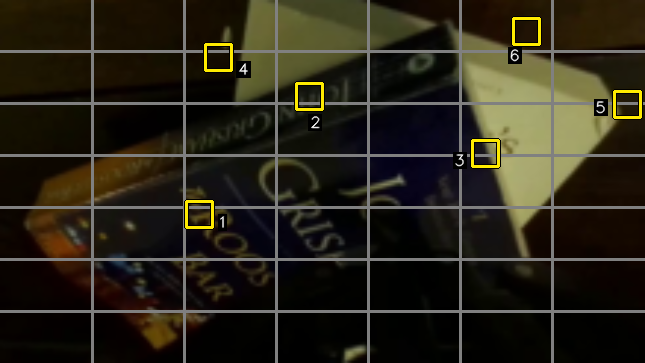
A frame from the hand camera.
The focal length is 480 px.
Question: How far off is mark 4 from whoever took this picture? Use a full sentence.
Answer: Relative to the camera, mark 4 sits at a depth of 20.2 cm.

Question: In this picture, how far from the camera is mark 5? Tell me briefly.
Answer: The scene depth at mark 5 is 18.8 cm.

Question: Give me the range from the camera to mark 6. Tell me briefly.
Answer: The z-distance from the camera to mark 6 is 17.6 cm.

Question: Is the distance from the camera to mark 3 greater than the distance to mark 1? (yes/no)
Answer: No

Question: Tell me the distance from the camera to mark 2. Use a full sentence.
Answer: From the look of it, mark 2 is 15.4 cm from the camera.

